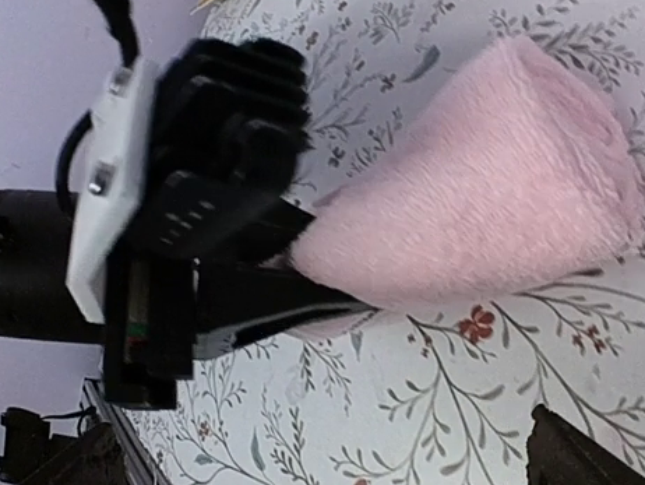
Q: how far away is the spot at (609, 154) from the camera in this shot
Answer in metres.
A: Around 0.105 metres.
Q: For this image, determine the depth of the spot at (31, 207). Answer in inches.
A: Around 5.6 inches.
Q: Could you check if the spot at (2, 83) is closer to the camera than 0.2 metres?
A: No.
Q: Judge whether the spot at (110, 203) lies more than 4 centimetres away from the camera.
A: Yes.
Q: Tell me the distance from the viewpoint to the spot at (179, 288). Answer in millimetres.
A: Around 138 millimetres.
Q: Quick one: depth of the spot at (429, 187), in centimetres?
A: Around 11.7 centimetres.
